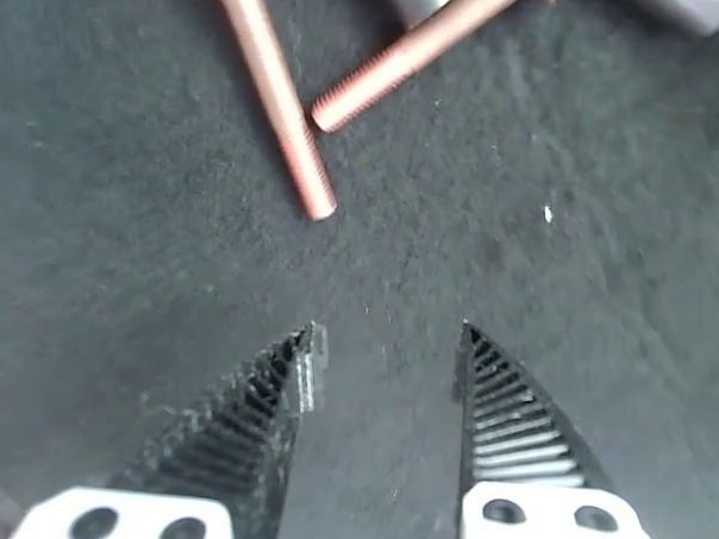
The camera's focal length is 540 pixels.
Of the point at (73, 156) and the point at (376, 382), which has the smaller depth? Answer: point at (73, 156)
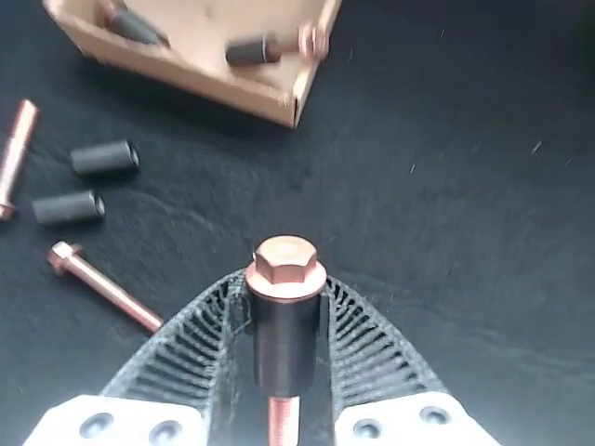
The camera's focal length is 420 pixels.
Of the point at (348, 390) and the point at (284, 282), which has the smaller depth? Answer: point at (348, 390)
